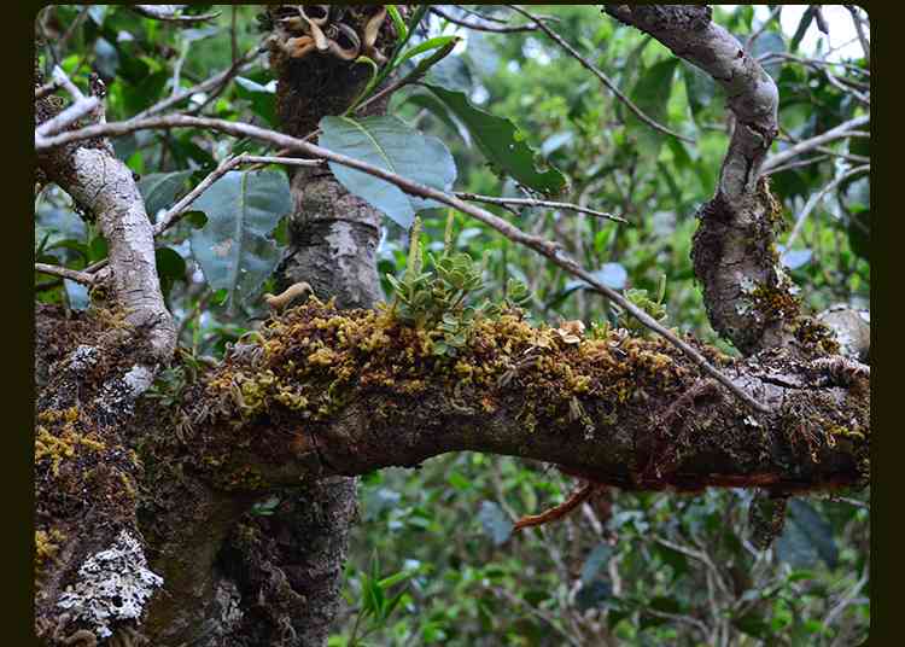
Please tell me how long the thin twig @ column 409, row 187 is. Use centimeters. 40.3 cm.
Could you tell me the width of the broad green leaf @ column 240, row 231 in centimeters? Best guess: 6.1 cm.
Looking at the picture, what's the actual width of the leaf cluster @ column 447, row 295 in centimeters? Something like 8.8 cm.
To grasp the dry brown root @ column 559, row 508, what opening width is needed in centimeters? Best guess: 0.8 cm.
